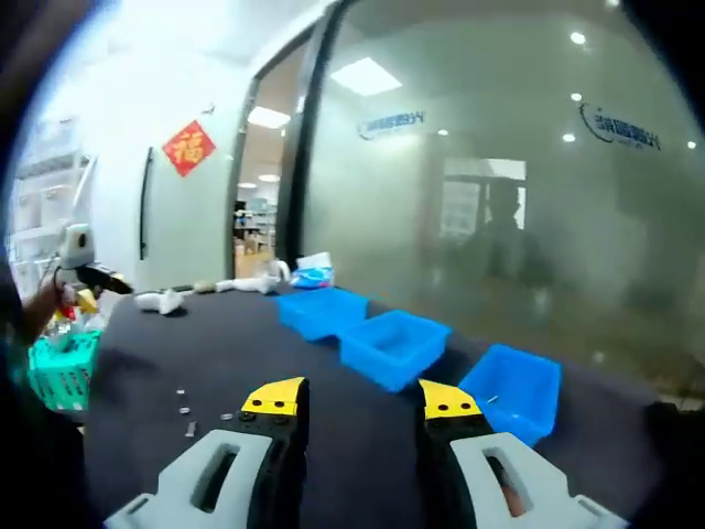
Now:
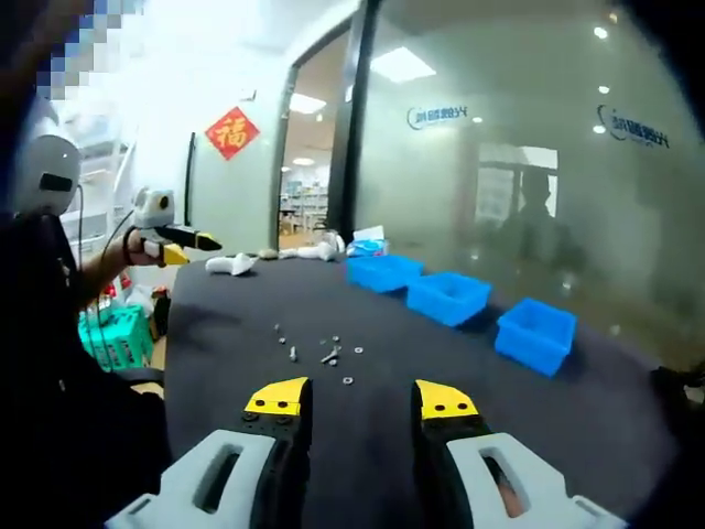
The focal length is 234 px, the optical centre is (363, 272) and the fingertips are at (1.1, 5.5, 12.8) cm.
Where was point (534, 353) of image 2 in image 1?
[513, 426]
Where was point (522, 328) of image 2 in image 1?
[493, 391]
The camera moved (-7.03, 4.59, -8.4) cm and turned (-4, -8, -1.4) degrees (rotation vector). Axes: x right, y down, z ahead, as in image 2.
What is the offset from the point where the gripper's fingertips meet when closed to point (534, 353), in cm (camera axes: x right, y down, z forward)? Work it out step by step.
In image 1: (513, 426)
Lens distortion: too large to triangulate
Depth by eye ~ 24.1 cm
Right of the camera ~ 23.3 cm
Down from the camera ~ 11.0 cm
From the fingertips = (right, down, depth) - fingertips = (23.3, 11.0, 24.1) - (1.1, 5.5, 12.8) = (22.2, 5.5, 11.3) cm
Would closing now pinch that exact spot? no
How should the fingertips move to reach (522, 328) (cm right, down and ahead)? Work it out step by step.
In image 1: (493, 391)
Lens distortion: too large to triangulate
Depth by eye ~ 26.0 cm
Right of the camera ~ 21.9 cm
Down from the camera ~ 7.8 cm
From the fingertips = (right, down, depth) - fingertips = (21.9, 7.8, 26.0) - (1.1, 5.5, 12.8) = (20.8, 2.3, 13.2) cm
Would closing now pinch that exact spot? no
